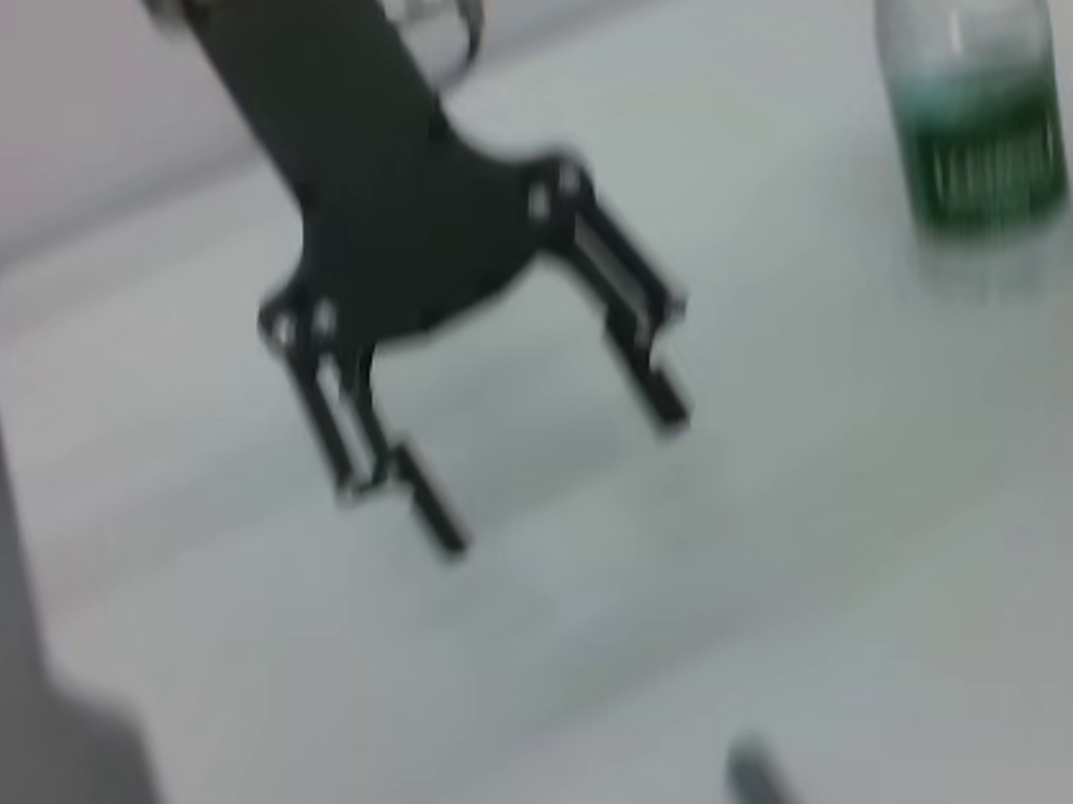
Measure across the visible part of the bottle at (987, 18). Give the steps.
Physical size: about 5.9 cm
Edges: (876, 31), (1049, 11)
Size in the image = sqrt((1049 - 876)^2 + (31 - 11)^2) = 174 px
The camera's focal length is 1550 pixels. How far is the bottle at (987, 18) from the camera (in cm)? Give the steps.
Distance = focal length * physical size / size in the image = 1550 * 5.9 / 174 = 52.6 cm
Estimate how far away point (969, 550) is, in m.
0.476
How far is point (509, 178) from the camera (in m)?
0.413
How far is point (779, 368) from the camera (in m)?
0.586
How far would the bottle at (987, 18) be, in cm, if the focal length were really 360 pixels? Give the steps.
Distance = focal length * physical size / size in the image = 360 * 5.9 / 174 = 12.2 cm
